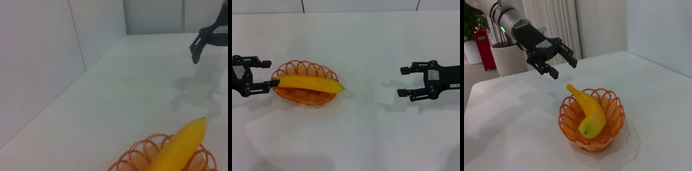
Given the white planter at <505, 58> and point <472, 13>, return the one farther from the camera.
point <472, 13>

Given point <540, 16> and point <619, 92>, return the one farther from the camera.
point <540, 16>

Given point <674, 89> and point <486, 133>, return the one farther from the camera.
point <674, 89>

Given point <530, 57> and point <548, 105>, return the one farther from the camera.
point <548, 105>

